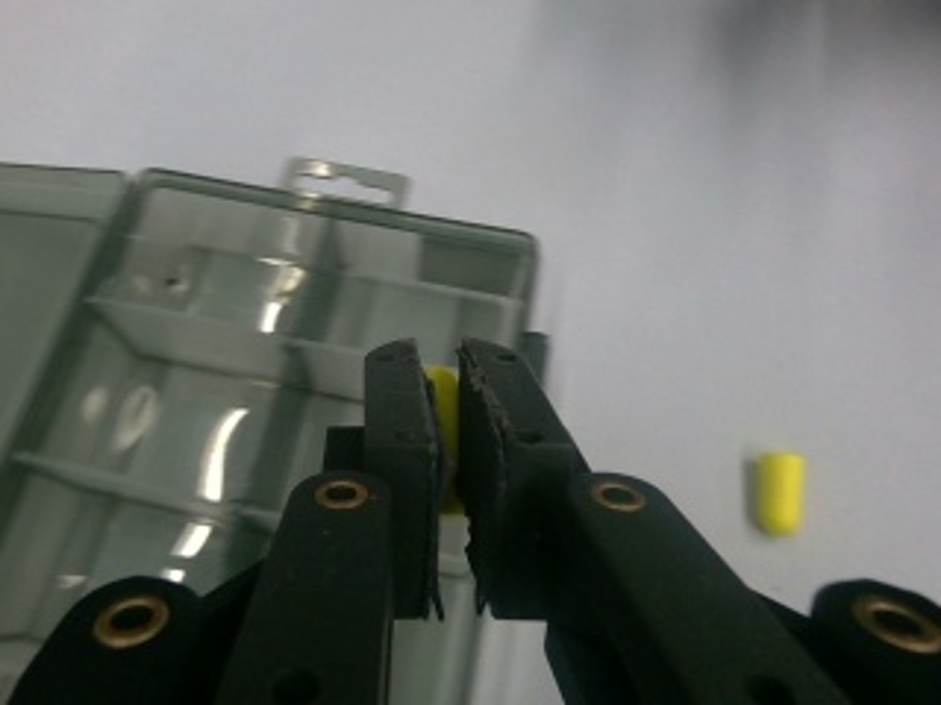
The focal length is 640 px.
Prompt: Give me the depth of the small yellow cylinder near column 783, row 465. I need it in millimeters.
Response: Approximately 198 mm.

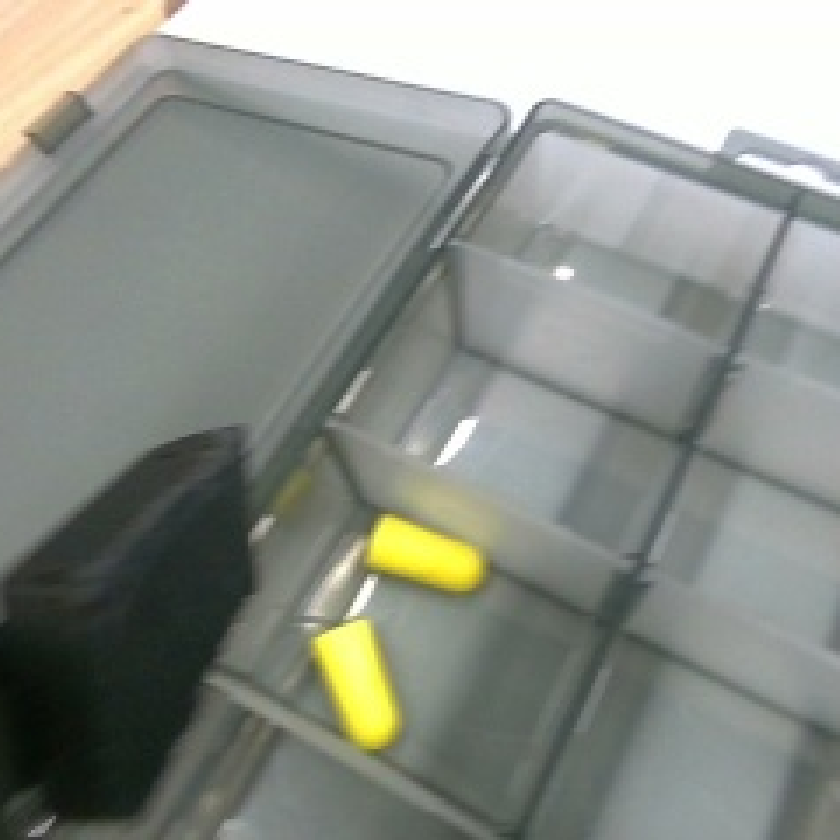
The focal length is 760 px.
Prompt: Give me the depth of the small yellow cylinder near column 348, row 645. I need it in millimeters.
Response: Approximately 155 mm.

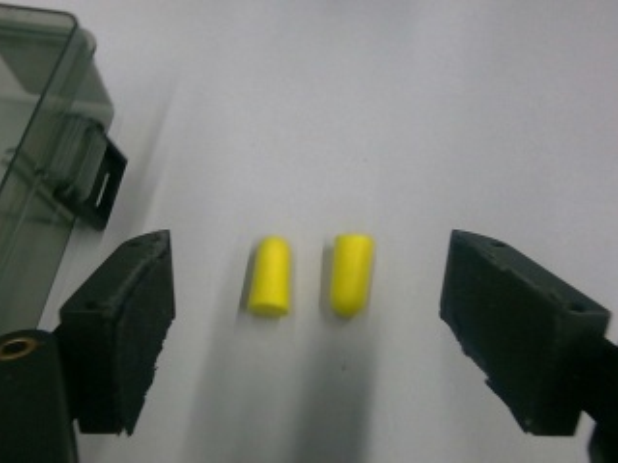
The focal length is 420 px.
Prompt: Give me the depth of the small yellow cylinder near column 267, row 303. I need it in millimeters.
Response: Approximately 124 mm.

